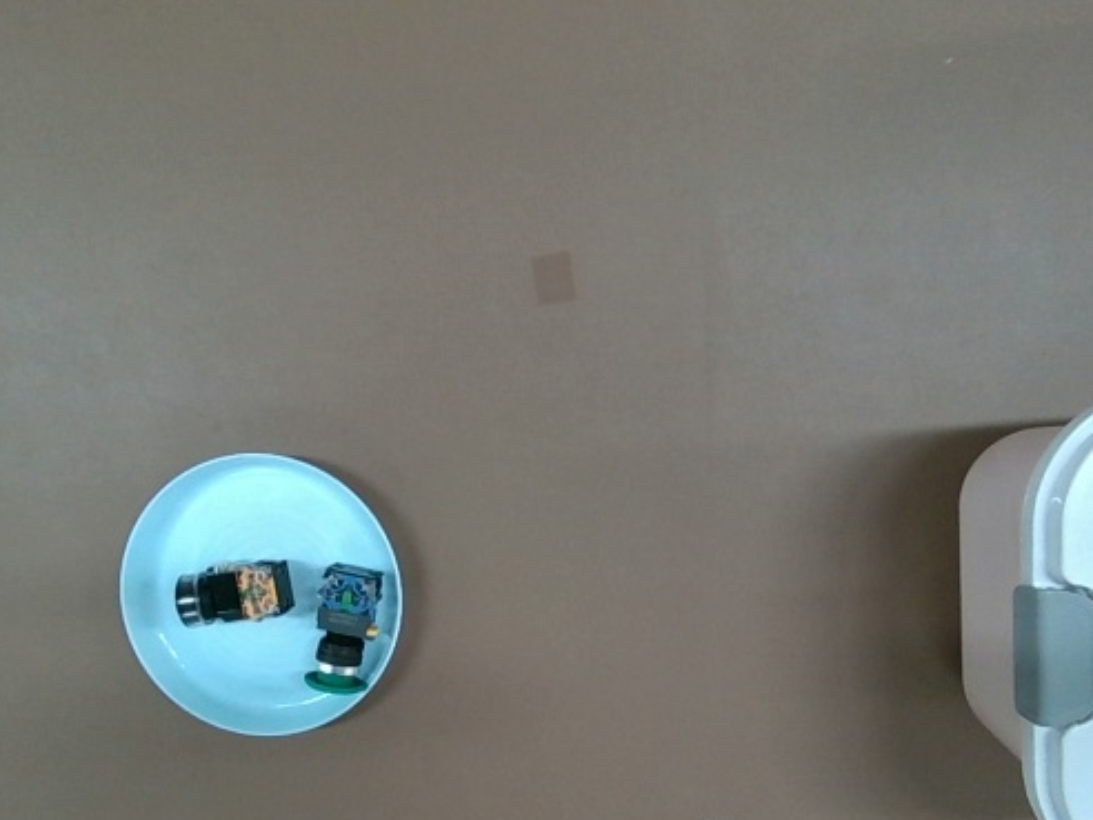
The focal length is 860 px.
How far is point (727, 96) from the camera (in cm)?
52.1
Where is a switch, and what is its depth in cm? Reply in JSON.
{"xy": [232, 594], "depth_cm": 54.7}
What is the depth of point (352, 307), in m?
0.551
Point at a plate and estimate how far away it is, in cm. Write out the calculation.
Pixel: (194, 667)
Opposite edges: (121, 595), (403, 595)
Span in pixels = 403 - 121 = 282 px
True span ≈ 18.8 cm
Distance from the camera = focal length × true span / span in pixels = 860 × 18.8 / 282 = 57.3 cm
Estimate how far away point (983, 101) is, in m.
0.512
